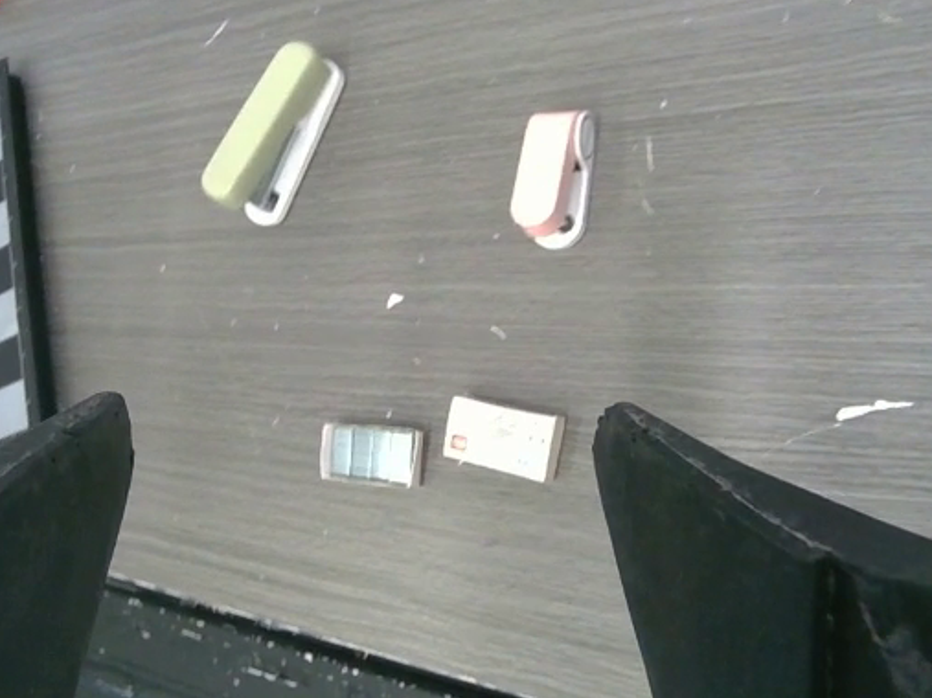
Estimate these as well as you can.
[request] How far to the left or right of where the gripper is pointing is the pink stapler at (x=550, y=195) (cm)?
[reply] 8.3 cm to the right.
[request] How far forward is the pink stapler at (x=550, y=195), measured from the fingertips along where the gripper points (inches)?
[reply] About 7.6 in along the axis.
